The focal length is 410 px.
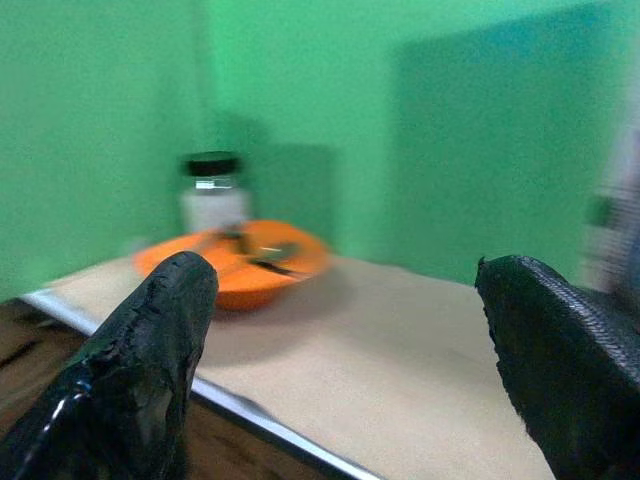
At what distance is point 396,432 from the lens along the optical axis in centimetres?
32.8

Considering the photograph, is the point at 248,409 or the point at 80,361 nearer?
the point at 80,361

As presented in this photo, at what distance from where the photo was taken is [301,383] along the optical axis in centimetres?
38.1

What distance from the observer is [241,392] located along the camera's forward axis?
1.221 feet

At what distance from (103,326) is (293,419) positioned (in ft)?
1.017

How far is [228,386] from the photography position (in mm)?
379

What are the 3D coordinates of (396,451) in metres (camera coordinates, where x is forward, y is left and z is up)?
(0.313, -0.059, -0.167)

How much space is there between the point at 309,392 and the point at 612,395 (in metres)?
0.336

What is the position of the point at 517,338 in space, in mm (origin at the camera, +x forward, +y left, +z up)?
(83, -40, -21)

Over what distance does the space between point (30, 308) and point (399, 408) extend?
485mm

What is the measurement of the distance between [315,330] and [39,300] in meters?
0.371

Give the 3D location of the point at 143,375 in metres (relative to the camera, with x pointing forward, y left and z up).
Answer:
(0.065, 0.028, -0.022)

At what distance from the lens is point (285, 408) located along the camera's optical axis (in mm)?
354

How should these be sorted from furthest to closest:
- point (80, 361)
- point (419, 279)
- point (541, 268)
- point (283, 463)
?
point (419, 279) > point (283, 463) > point (541, 268) > point (80, 361)

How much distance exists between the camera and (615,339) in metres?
0.063

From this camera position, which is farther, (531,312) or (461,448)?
(461,448)

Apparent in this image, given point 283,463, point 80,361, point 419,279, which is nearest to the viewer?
point 80,361

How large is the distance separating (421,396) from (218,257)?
0.288 metres

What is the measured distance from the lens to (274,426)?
0.338 m

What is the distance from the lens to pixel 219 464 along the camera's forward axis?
1.017 ft

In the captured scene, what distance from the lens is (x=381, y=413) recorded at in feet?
1.138

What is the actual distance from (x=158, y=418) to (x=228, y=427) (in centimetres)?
30.6
